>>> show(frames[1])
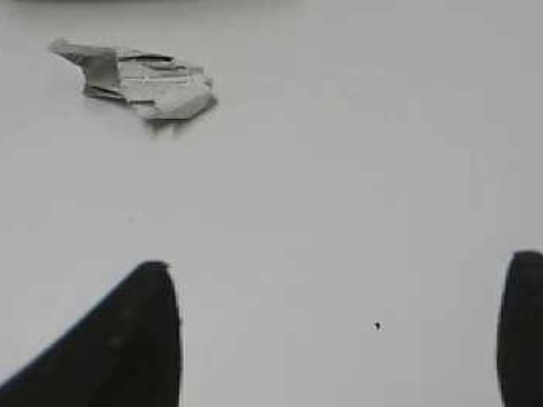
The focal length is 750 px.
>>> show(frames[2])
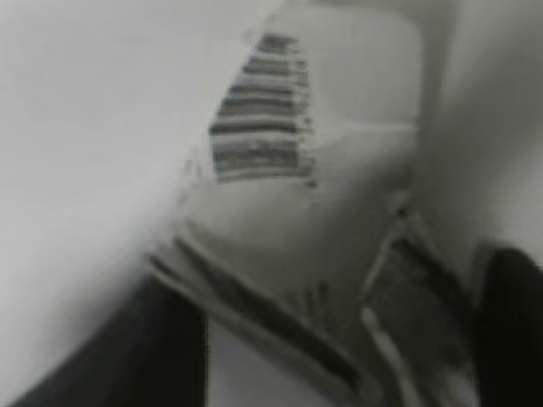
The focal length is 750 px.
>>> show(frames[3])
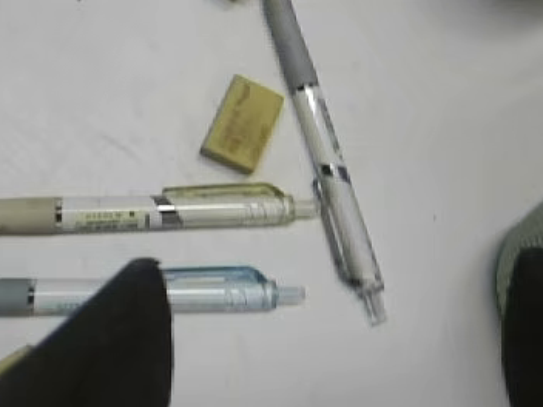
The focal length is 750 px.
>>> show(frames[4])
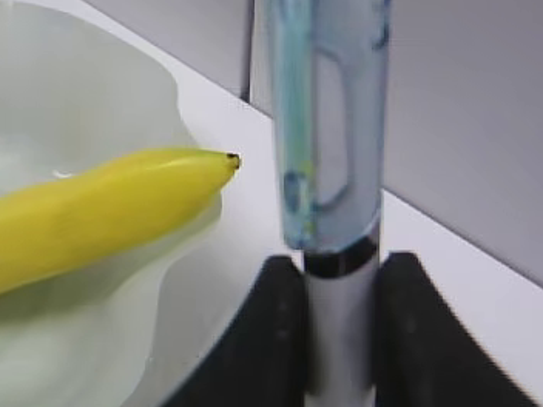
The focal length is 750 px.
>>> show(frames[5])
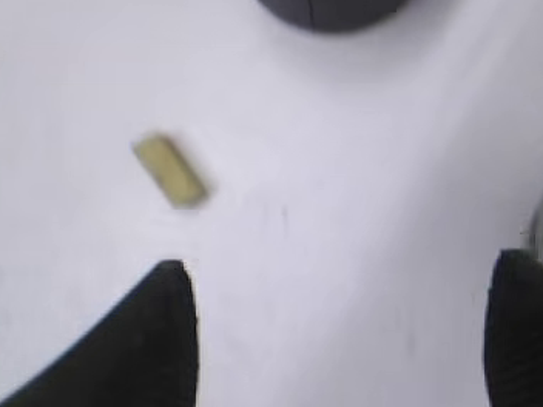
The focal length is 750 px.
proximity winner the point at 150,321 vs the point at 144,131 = the point at 150,321
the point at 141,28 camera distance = 31.7 centimetres
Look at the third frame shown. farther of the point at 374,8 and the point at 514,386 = the point at 374,8
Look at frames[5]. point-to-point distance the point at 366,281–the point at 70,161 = 13.1 centimetres
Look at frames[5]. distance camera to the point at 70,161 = 32.1 centimetres
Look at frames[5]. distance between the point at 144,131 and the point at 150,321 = 22.7 centimetres
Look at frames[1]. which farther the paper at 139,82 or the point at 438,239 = the paper at 139,82
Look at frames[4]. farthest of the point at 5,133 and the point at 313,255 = the point at 5,133
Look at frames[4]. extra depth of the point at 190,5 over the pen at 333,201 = 26.8 centimetres
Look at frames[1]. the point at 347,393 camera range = 34.2 centimetres
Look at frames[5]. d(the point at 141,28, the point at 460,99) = 13.6 centimetres
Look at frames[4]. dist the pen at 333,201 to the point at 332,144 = 0.9 centimetres
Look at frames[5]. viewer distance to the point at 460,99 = 30.8 centimetres
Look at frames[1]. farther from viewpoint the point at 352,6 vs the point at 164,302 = the point at 352,6
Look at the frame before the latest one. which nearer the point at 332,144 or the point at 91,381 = the point at 332,144
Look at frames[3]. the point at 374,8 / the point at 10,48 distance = 14.3 centimetres
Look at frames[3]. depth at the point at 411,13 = 31.7 centimetres
